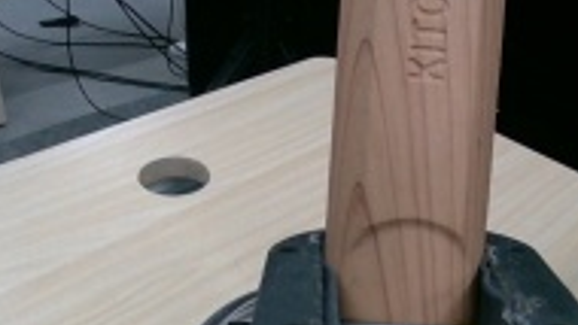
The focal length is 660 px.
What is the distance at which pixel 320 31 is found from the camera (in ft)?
4.674

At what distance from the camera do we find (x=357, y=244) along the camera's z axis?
9.6 centimetres

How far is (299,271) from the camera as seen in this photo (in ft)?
0.306

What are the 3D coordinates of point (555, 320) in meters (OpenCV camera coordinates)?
(0.032, 0.019, 0.075)

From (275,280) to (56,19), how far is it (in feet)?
7.995

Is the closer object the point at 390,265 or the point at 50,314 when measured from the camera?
the point at 390,265

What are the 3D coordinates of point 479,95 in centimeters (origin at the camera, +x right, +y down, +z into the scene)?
(2.8, -1.0, 9.6)

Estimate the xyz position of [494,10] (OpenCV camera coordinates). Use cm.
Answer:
(3.0, -2.2, 9.8)

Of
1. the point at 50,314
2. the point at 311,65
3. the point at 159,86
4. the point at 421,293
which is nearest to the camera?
the point at 421,293

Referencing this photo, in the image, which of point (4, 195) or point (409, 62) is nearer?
point (409, 62)

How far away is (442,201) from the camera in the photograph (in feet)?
0.310

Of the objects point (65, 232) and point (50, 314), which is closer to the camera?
point (50, 314)

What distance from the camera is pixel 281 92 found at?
0.609 m

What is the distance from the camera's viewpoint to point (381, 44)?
9.7 centimetres

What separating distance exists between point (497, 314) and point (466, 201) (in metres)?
0.018

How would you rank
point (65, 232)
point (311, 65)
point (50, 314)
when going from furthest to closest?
point (311, 65)
point (65, 232)
point (50, 314)

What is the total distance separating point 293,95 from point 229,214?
0.187 meters

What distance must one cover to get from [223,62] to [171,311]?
125.6 cm

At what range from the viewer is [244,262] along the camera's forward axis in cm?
40.8

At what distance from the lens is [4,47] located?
84.90 inches

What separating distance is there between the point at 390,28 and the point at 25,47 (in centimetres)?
225.2

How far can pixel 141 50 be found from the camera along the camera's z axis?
2.213 metres
